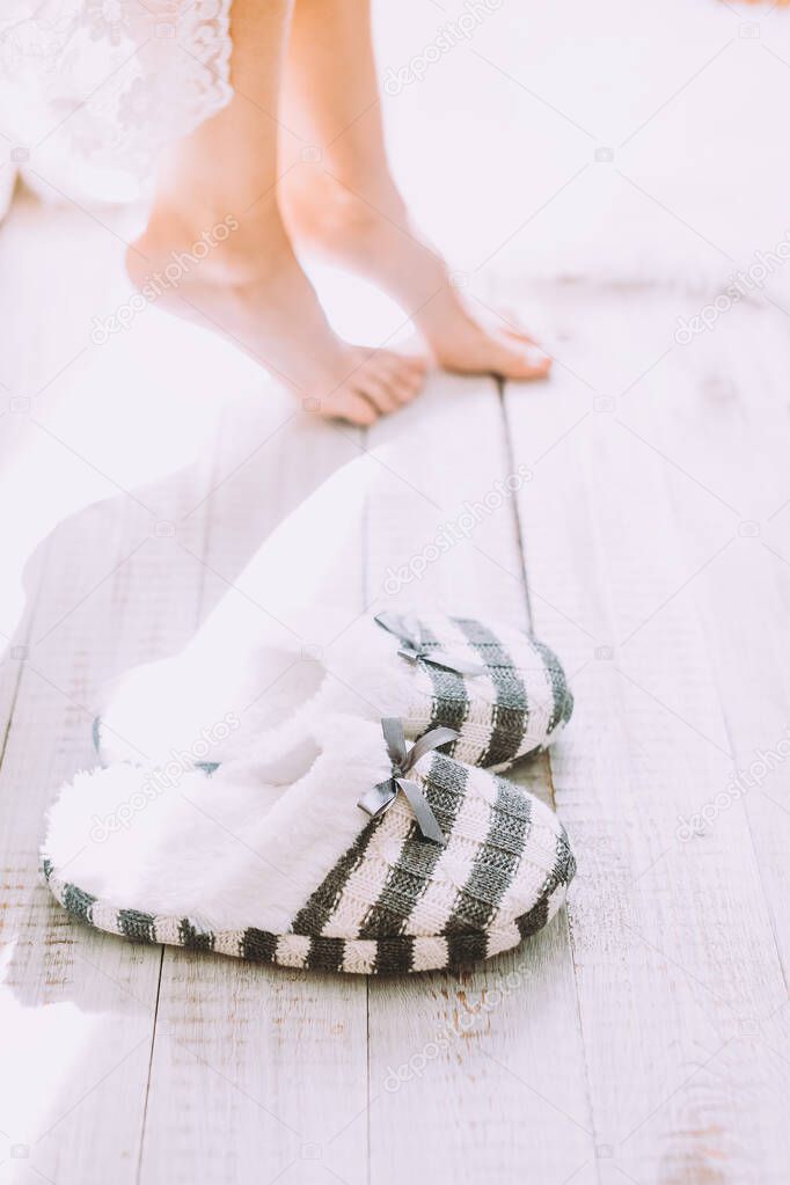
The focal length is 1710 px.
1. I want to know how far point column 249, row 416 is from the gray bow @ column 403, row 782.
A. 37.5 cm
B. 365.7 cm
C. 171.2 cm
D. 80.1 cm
A.
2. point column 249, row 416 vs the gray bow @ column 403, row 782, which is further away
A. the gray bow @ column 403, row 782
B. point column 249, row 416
B.
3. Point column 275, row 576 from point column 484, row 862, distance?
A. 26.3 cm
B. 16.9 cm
A.
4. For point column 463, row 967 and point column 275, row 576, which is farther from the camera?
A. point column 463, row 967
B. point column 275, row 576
B.
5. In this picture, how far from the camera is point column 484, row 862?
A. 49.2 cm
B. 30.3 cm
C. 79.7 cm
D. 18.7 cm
C.
